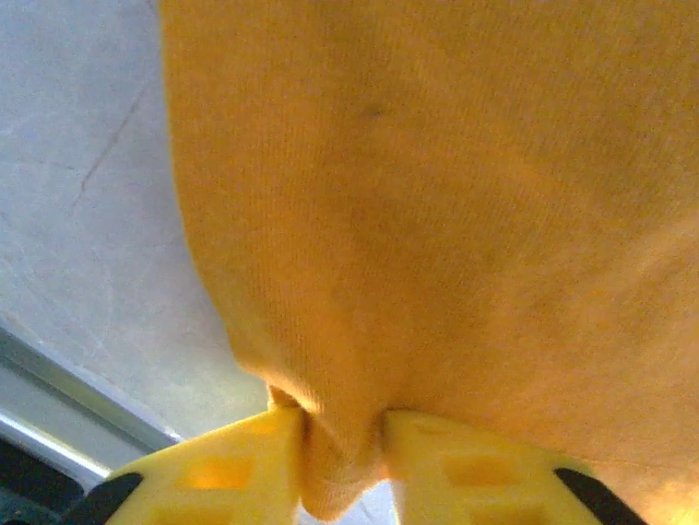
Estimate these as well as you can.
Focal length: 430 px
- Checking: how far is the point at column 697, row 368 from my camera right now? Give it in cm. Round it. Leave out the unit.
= 9
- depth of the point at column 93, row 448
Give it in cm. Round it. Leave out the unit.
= 11
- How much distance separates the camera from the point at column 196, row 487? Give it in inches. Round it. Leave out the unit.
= 3
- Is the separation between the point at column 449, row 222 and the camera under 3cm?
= No
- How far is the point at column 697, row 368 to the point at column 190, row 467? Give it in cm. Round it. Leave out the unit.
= 10
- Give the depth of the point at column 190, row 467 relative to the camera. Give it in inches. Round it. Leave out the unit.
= 3
